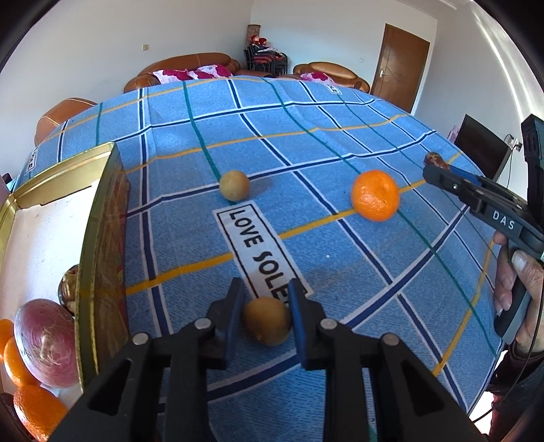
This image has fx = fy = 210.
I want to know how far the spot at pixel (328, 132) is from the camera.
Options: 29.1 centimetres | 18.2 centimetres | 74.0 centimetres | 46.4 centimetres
29.1 centimetres
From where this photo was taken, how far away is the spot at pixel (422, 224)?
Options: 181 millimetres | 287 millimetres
181 millimetres
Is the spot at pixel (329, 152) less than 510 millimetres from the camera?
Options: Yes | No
Yes
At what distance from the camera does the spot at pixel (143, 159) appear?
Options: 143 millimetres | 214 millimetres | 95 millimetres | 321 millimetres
214 millimetres
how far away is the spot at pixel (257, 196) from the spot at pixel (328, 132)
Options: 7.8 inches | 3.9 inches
7.8 inches
